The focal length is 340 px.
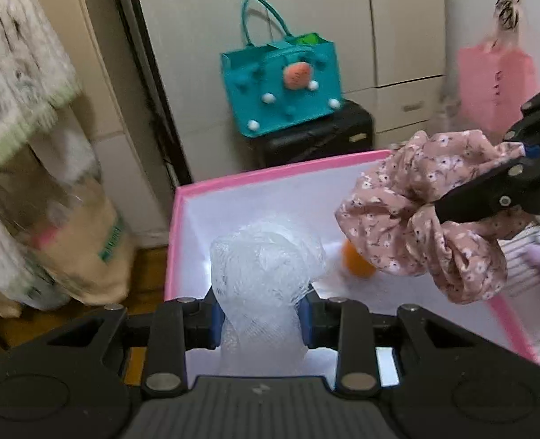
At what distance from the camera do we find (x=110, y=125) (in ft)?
3.172

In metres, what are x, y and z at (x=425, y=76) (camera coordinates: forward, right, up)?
(1.067, 0.589, 0.528)

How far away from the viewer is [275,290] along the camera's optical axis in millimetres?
111

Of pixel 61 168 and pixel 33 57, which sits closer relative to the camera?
pixel 33 57

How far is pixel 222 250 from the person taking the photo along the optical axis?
0.117 m

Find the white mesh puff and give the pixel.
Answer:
[262,271]

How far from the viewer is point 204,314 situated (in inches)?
3.95

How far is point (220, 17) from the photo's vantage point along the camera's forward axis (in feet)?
2.526

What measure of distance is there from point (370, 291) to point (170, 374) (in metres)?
0.267

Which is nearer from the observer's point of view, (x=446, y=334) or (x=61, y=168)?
(x=446, y=334)

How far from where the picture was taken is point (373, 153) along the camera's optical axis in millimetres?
289

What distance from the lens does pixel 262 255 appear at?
4.59 inches

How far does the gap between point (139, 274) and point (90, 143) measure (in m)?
0.540

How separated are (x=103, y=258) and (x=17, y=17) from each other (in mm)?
728

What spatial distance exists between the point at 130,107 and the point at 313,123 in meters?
0.620

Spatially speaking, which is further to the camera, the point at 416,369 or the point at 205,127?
the point at 205,127

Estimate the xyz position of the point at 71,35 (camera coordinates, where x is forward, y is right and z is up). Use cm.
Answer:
(74.3, -58.3, 54.1)

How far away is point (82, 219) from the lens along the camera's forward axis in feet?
2.764
